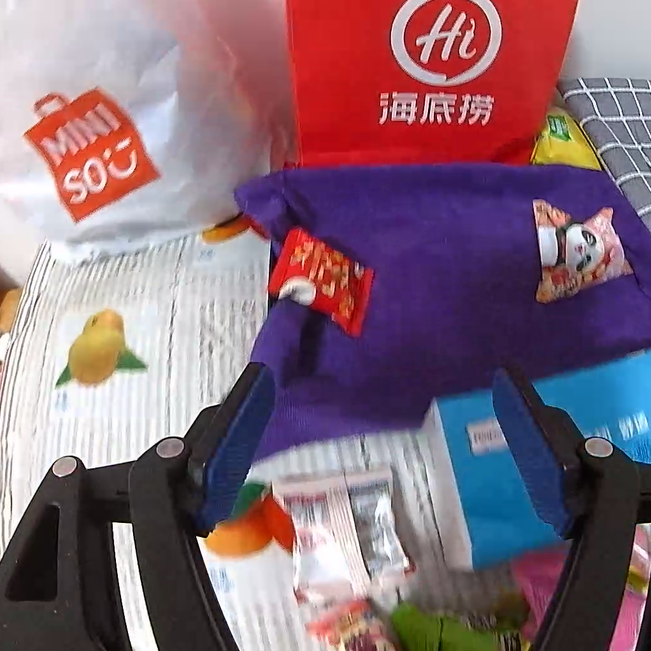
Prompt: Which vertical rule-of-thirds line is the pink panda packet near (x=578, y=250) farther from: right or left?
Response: left

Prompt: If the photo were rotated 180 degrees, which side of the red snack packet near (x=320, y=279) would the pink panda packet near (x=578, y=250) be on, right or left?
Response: left

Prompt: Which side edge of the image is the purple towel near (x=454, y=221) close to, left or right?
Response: right

